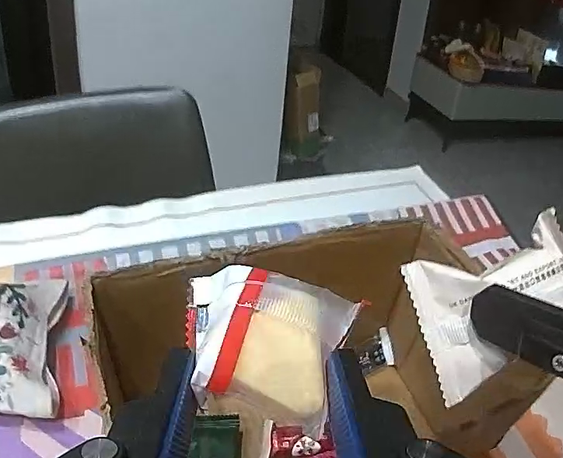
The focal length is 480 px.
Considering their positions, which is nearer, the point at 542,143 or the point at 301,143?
the point at 301,143

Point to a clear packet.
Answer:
(267, 335)

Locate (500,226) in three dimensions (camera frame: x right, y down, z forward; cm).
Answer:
(29.6, -0.5, 60.0)

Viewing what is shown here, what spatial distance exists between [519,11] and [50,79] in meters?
2.430

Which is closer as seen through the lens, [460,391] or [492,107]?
[460,391]

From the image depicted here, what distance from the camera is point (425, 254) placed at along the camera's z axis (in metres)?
0.335

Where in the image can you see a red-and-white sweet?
(295, 445)

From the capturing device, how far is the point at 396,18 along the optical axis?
2.562m

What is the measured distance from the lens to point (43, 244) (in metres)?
0.485

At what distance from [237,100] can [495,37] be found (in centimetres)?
177.9

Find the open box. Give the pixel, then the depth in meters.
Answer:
(142, 335), 0.293 meters

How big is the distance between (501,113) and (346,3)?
1.463m

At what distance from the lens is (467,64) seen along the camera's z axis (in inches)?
82.65

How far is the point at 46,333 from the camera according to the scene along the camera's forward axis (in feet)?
1.195

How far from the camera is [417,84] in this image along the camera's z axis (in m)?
2.438

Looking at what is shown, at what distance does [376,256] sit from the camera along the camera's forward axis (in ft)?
1.087

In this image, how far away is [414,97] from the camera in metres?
2.523

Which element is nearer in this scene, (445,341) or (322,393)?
(322,393)

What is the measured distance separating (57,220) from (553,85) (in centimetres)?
274.0

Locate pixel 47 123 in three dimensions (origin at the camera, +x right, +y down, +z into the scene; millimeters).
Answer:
(-295, -135, 544)
